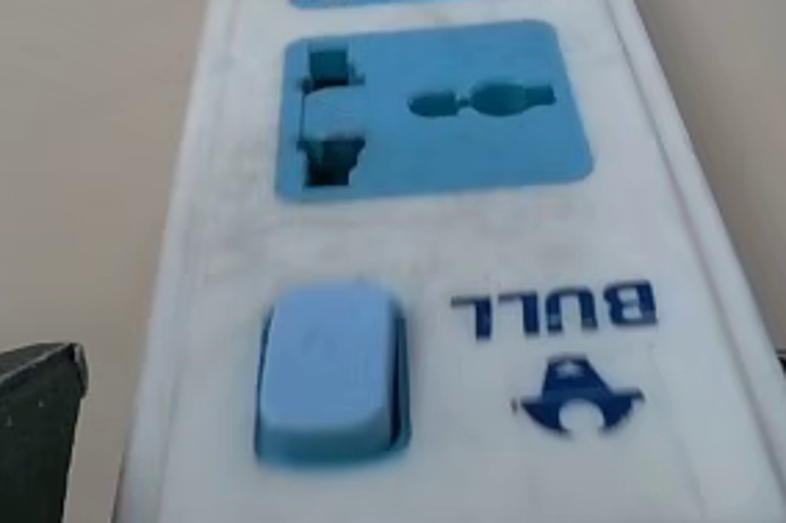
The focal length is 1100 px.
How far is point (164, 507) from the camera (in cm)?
8.3
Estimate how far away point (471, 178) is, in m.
0.109
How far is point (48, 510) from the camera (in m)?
0.087
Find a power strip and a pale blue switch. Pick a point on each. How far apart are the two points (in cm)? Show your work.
Power strip: pixel (471, 469), depth ≈ 8.3 cm
Pale blue switch: pixel (330, 355), depth ≈ 8.8 cm
Difference across the image ≈ 1.4 cm
Depth difference = 8.8 - 8.3 = 0.5 cm
Distance = sqrt(difference across the image^2 + depth difference^2) = sqrt(1.4^2 + 0.5^2) = 1.5 cm
